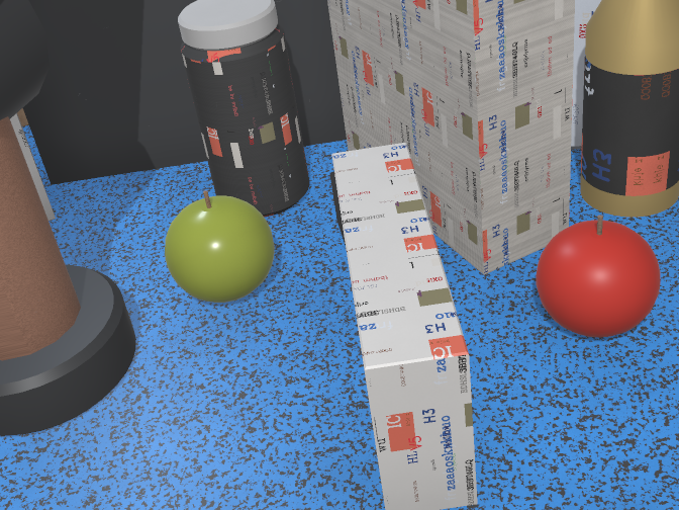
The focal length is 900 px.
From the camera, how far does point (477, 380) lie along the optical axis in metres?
0.449

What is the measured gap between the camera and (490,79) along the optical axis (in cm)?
44.8

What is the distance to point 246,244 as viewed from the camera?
1.619 ft

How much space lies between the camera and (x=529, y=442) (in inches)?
16.26

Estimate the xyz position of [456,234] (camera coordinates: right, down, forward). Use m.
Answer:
(0.068, -0.012, 0.527)

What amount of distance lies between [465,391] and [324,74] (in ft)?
1.116

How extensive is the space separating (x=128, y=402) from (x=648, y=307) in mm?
265

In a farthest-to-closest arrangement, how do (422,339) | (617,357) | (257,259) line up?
1. (257,259)
2. (617,357)
3. (422,339)

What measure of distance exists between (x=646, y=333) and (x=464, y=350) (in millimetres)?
164

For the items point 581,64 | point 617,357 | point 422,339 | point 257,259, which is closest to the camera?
point 422,339

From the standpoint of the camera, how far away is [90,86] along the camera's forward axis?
0.623 meters

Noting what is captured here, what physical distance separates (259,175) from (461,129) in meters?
0.148

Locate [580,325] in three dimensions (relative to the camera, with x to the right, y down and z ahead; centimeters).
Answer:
(11.8, 3.4, 44.2)

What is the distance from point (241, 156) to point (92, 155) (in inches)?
5.97

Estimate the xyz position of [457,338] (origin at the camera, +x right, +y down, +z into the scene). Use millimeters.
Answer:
(45, 32, 344)

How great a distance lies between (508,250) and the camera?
514 millimetres

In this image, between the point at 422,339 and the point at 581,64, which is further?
the point at 581,64

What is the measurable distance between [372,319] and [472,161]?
0.151 meters

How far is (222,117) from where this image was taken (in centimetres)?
54.6

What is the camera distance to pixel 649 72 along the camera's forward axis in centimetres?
48.7

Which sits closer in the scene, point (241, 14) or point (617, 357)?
point (617, 357)

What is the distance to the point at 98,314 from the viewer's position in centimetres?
47.4

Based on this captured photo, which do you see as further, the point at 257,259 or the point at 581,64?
the point at 581,64
